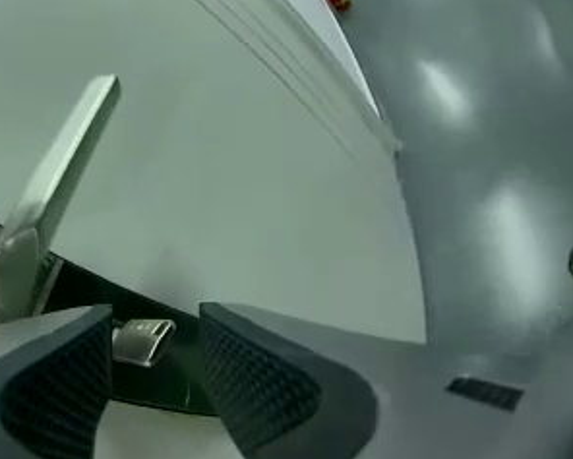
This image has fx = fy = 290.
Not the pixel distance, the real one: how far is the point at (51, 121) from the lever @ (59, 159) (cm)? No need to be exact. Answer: Approximately 9 centimeters.
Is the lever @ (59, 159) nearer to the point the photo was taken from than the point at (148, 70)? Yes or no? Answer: yes
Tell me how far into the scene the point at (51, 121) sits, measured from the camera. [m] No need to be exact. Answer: Around 0.15 meters.
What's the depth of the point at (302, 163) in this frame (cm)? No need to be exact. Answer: Somewhere near 48 centimeters.
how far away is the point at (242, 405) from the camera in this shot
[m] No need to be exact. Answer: That's 0.10 meters.
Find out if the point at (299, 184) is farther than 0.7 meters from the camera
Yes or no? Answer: no
